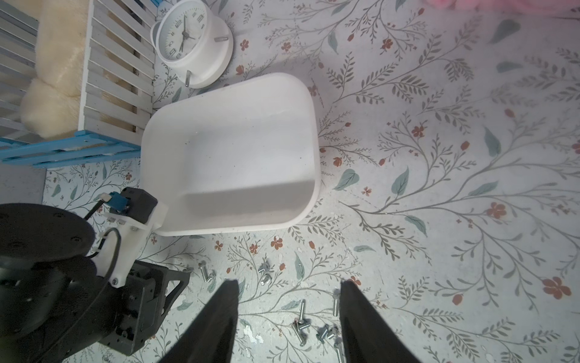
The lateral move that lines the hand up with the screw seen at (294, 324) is 8 mm right.
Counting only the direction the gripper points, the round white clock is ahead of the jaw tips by 295 mm.
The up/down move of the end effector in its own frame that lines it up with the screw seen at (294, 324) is 183 mm down.
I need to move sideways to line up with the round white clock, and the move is 146 mm left.
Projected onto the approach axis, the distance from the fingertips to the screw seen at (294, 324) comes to 91 mm.
